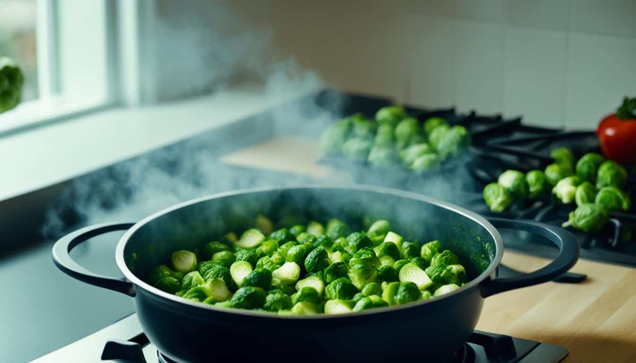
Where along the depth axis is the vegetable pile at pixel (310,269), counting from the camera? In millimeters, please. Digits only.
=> 896
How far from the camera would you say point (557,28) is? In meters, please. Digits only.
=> 1.395
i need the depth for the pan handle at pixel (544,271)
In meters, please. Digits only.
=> 0.818
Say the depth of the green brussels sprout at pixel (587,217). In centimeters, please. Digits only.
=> 106.5
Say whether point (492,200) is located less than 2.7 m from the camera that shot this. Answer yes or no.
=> Yes
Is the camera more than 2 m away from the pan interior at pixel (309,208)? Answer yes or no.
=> No
